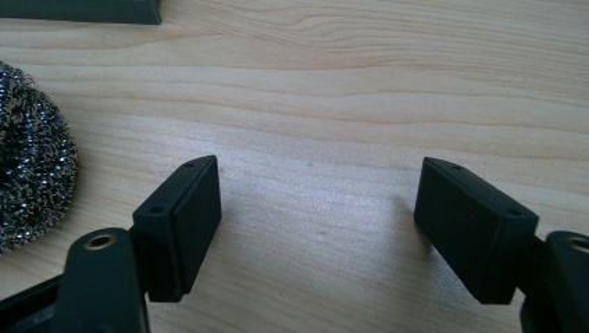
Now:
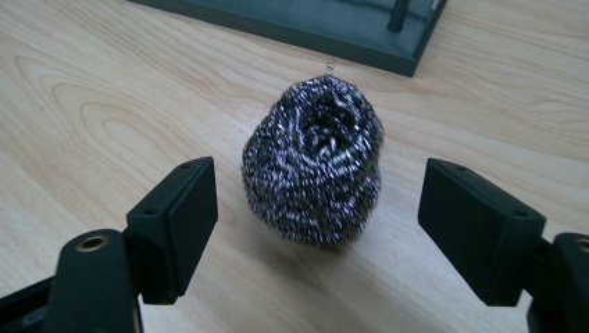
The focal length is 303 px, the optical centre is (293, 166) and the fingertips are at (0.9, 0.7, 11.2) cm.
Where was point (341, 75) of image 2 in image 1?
[70, 40]
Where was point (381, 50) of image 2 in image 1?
[111, 1]
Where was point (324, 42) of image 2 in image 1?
[43, 7]
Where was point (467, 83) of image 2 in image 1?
[224, 17]
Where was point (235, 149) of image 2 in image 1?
out of view
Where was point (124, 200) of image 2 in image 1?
out of view
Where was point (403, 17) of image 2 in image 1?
out of view
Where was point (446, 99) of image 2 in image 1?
[199, 38]
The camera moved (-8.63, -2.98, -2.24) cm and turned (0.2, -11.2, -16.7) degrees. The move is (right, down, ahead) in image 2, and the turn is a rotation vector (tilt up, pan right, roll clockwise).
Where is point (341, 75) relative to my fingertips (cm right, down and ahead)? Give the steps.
In image 1: (70, 40)
Lens distortion: small
With the camera's turn undone = (70, 40) rotated by (-0.2, 11.2, 16.7) degrees = (189, 9)
Shift in x = 189 − 341 = -152 px
Pixels from centre = 189 − 293 = -104 px
Depth = (focal length × move right − pixels from centre × move ahead) / shift = (303 × (-8.63) − (-104) × (-2.24)) / (-152) = (-2614.89 − 232.96) / (-152) = -2847.85 / (-152) = 18.7 cm
Right of the camera = (x − centre x) × depth / focal length = (341 − 293) × 18.7 / 303 = 3.0 cm
Down from the camera = (y − centre y) × depth / focal length = (75 − 166) × 18.7 / 303 = -5.6 cm
From the fingertips = (right, down, depth) − fingertips = (3.0, -5.6, 18.7) − (0.9, 0.7, 11.2) = (2.1, -6.3, 7.5) cm
Between the fingers? no
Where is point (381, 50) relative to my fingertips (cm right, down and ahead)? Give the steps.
In image 1: (111, 1)
Lens distortion: small
With the camera's turn undone = (111, 1) rotated by (-0.2, 11.2, 16.7) degrees = (232, -19)
Shift in x = 232 − 381 = -149 px
Pixels from centre = 232 − 293 = -61 px
Depth = (focal length × move right − pixels from centre × move ahead) / shift = (303 × (-8.63) − (-61) × (-2.24)) / (-149) = (-2614.89 − 136.64) / (-149) = -2751.53 / (-149) = 18.5 cm
Right of the camera = (x − centre x) × depth / focal length = (381 − 293) × 18.5 / 303 = 5.4 cm
Down from the camera = (y − centre y) × depth / focal length = (50 − 166) × 18.5 / 303 = -7.1 cm
From the fingertips = (right, down, depth) − fingertips = (5.4, -7.1, 18.5) − (0.9, 0.7, 11.2) = (4.5, -7.8, 7.3) cm
Between the fingers? no
